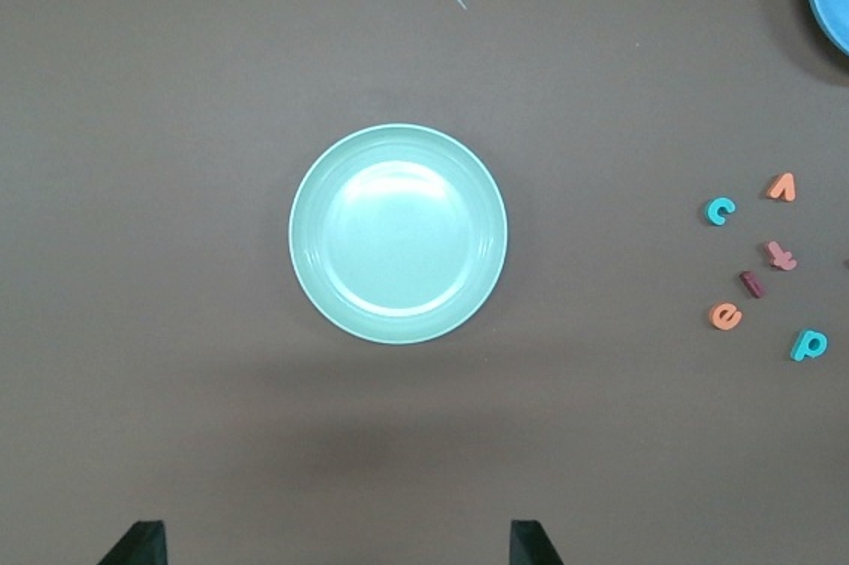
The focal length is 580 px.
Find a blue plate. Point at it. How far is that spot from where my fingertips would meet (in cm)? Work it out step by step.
Where the fingertips would meet: pixel (340, 533), depth ~ 16.4 cm
Blue plate: pixel (396, 224), depth ~ 54.2 cm
Ahead = object depth - fingertip depth = 54.2 - 16.4 = 37.8 cm
Right of the fingertips ~ 2.9 cm
Down from the fingertips ~ -14.6 cm
Distance = sqrt(ahead**2 + right**2 + down**2) = sqrt(37.8**2 + 2.9**2 + (-14.6)**2) = 40.6 cm
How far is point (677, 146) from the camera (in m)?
0.533
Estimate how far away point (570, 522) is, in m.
0.587
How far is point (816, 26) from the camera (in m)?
0.516
